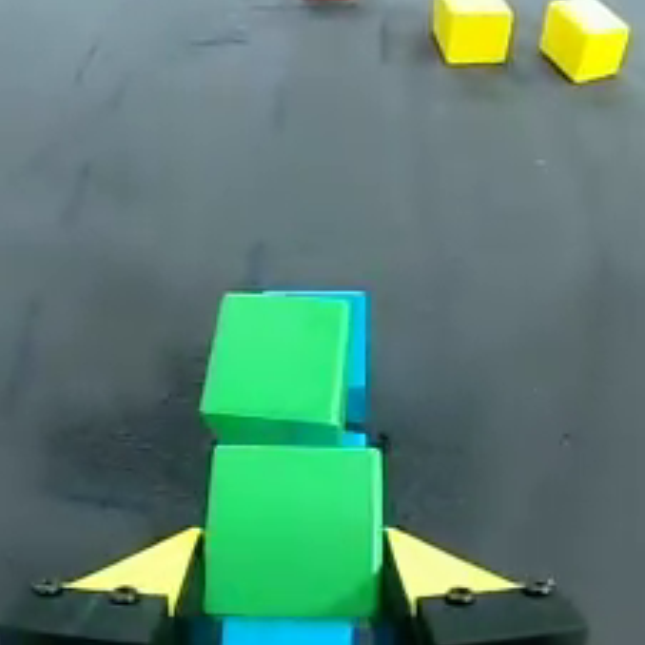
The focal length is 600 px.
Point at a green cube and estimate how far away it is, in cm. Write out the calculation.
Position in the image: (292, 512)
Opposite edges: (206, 532), (381, 532)
Size in the image = 381 - 206 = 175 px
Actual size ~ 3.0 cm
Distance from the camera = focal length * actual size / size in the image = 600 * 3.0 / 175 = 10.3 cm
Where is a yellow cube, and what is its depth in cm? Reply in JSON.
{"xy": [583, 32], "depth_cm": 23.1}
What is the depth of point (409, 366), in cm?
19.1
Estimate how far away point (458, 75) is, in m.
0.263
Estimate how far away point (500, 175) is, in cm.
22.9
